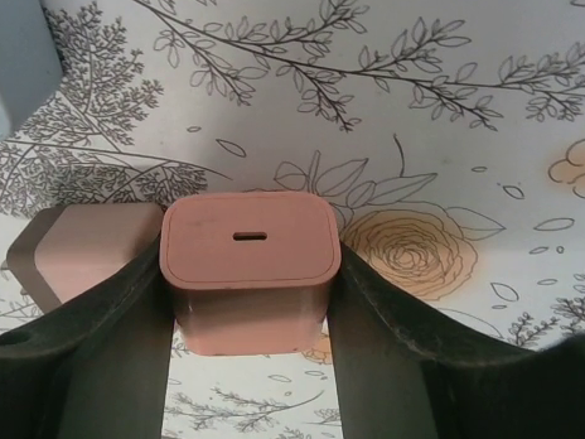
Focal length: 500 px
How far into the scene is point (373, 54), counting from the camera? Maybe 109 mm.
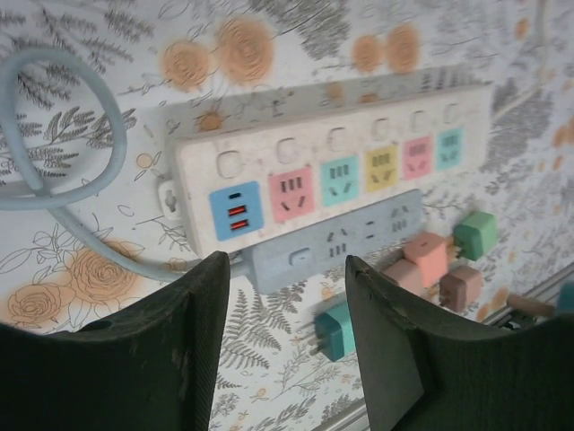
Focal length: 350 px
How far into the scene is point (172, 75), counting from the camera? Maybe 215 mm.
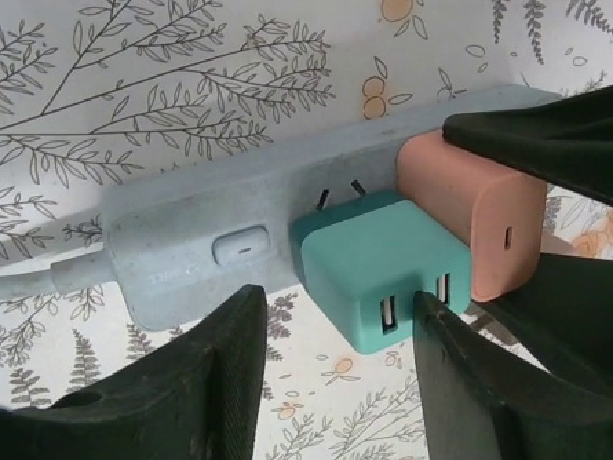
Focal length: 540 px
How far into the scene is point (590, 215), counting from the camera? Maybe 281 mm.
